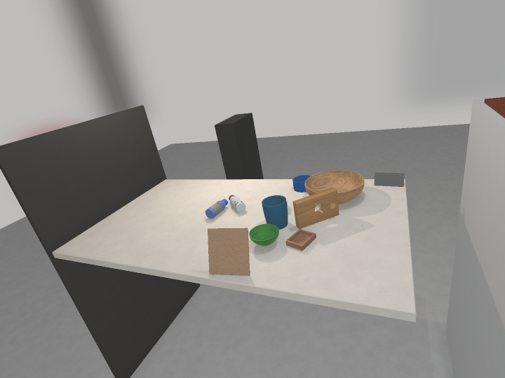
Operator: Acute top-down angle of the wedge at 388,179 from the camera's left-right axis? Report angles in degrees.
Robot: About 29°.
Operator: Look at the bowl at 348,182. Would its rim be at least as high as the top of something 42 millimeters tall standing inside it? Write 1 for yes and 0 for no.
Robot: 1
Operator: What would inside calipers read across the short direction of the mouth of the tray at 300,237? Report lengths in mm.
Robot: About 52 millimeters.
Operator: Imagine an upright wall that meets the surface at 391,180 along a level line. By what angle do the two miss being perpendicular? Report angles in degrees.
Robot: About 59°.
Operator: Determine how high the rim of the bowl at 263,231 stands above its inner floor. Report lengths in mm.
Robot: About 40 millimeters.
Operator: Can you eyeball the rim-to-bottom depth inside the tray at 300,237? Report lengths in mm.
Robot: About 11 millimeters.
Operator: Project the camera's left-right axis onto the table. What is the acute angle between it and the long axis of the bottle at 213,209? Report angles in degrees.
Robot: About 59°.
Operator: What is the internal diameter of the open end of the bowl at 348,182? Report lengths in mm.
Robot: About 229 millimeters.
